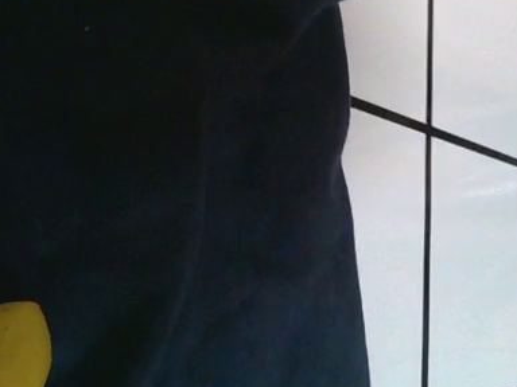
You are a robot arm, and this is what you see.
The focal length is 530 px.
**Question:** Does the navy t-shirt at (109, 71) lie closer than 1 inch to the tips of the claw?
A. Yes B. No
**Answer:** B.

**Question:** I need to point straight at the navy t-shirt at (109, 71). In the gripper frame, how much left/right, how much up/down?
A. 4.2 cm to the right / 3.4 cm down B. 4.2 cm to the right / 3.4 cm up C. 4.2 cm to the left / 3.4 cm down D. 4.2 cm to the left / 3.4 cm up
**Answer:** D.

